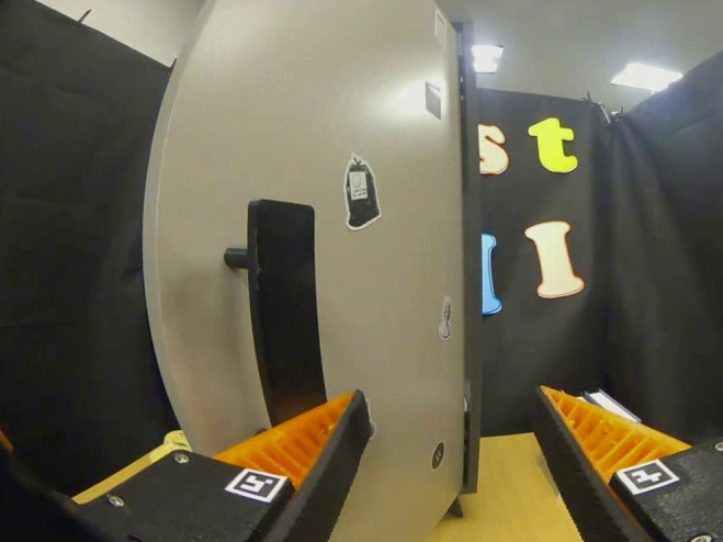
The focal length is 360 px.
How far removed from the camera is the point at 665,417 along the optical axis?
0.648m

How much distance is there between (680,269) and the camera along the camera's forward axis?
2.295ft

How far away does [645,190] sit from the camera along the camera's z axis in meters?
0.870

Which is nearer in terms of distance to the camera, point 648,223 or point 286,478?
point 286,478

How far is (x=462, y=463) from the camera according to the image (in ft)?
1.341

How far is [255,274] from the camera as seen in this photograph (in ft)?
0.412

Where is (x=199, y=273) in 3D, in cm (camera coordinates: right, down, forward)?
(-6.7, 0.3, 13.4)

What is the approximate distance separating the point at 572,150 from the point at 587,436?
138.7cm

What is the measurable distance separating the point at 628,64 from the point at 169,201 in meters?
3.560

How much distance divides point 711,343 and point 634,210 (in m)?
0.615

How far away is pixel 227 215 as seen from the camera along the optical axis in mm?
144

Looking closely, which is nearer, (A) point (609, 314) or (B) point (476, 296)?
(B) point (476, 296)

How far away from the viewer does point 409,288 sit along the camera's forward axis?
0.917 ft

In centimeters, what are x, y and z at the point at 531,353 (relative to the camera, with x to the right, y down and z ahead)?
(53.0, 31.8, 100.8)

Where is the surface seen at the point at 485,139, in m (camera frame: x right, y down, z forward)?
(0.449, -0.556, 1.164)

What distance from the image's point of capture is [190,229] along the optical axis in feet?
0.425

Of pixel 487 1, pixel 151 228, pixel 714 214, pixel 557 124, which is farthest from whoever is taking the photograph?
pixel 487 1

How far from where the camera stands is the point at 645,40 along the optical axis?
1.444m

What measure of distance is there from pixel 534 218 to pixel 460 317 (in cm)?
89.6

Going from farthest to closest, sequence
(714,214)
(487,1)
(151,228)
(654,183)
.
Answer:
1. (487,1)
2. (654,183)
3. (714,214)
4. (151,228)

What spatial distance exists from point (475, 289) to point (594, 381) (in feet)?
3.087

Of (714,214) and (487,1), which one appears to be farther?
(487,1)

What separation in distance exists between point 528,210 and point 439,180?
0.928 m
